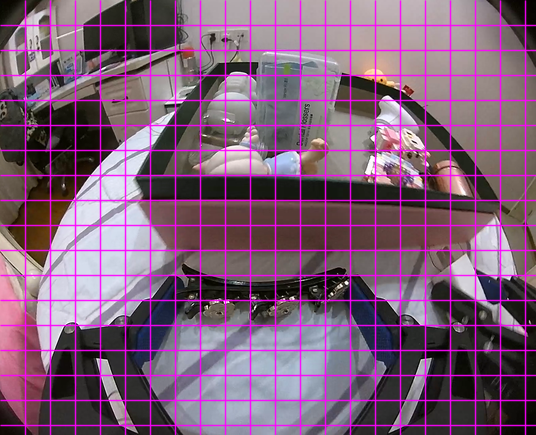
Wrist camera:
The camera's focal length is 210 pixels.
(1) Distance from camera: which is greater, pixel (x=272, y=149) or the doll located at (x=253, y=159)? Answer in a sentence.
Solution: Checking pixel (x=272, y=149) against the doll located at (x=253, y=159), the farther from the camera turns out to be pixel (x=272, y=149).
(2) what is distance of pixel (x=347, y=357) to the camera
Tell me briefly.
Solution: The camera sees pixel (x=347, y=357) at a depth of 8.7 cm.
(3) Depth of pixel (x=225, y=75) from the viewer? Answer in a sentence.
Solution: From where the picture was taken, pixel (x=225, y=75) is about 22.4 cm away.
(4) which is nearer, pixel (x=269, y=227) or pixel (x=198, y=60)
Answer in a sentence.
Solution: Checking pixel (x=269, y=227) against pixel (x=198, y=60), the one with less depth is pixel (x=269, y=227).
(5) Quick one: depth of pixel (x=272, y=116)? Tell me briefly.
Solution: The image puts pixel (x=272, y=116) at a depth of 14.6 cm.
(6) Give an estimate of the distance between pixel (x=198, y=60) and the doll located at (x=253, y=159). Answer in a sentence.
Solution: The vector from pixel (x=198, y=60) to the doll located at (x=253, y=159) has a length of 133.1 cm.
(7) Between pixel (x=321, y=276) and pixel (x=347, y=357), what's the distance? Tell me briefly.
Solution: The straight-line distance between pixel (x=321, y=276) and pixel (x=347, y=357) is 4.9 cm.
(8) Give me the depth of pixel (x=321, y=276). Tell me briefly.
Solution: The camera sees pixel (x=321, y=276) at a depth of 10.4 cm.
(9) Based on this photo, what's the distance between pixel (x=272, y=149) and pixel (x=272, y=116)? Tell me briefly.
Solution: The Euclidean distance from pixel (x=272, y=149) to pixel (x=272, y=116) measures 3.2 cm.
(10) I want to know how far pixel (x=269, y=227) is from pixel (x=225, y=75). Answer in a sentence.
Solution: In the real scene, pixel (x=269, y=227) and pixel (x=225, y=75) are separated by 23.4 cm, point to point.
